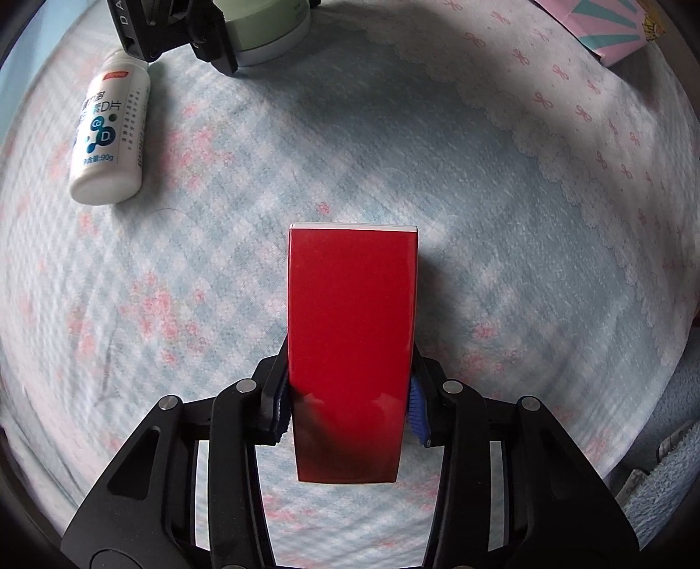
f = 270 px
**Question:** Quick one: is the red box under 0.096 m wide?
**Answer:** Yes

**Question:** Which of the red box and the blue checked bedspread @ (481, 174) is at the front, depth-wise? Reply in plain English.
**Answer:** That would be the red box.

